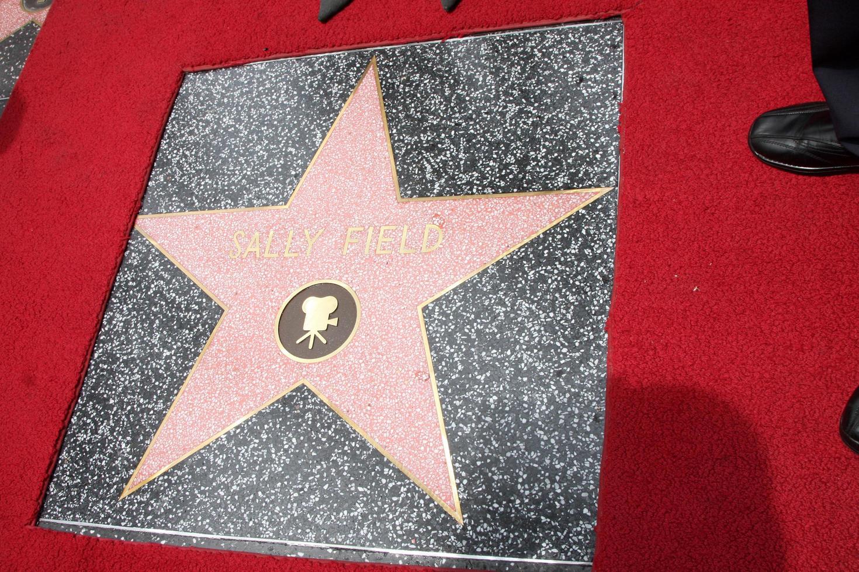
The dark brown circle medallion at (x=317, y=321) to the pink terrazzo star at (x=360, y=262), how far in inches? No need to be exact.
5

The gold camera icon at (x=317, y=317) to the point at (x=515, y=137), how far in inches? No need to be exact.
17

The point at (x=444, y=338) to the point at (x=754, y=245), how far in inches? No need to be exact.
18

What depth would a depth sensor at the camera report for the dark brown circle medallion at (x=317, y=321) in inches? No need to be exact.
37

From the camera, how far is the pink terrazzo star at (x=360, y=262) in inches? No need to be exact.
38

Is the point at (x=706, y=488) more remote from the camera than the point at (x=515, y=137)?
No

